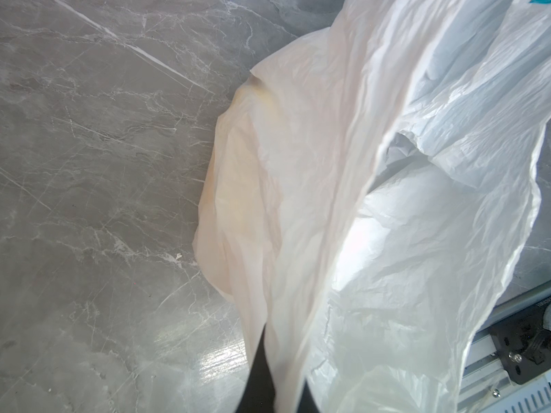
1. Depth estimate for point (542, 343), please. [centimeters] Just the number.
30.5
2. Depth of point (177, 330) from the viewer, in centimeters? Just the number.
27.1
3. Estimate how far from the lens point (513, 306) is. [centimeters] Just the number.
31.7
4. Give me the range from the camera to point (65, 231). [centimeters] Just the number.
27.2
